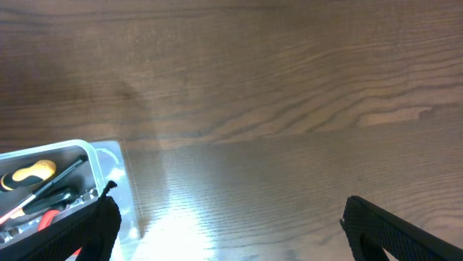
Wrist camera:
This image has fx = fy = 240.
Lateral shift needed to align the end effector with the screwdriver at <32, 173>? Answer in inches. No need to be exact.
11 in to the left, approximately.

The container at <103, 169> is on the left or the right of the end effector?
I'm going with left.

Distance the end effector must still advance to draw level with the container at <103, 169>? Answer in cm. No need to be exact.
Approximately 22 cm.

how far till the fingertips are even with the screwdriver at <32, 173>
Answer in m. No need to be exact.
0.19 m or so.

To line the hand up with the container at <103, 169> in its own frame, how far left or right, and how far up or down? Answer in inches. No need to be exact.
The gripper should go 7 in to the left and 5 in down.

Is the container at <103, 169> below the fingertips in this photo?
No.

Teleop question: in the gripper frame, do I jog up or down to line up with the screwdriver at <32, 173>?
Move the gripper down.

